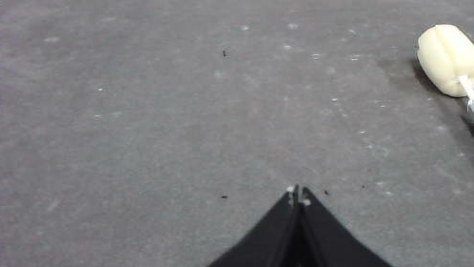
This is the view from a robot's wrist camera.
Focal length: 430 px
Sweeping your eyes across from the left edge, would the sponge be seen after or before the midpoint?
after
As a diptych made by cutting this image in two, which panel omits the sponge, left or right?
left
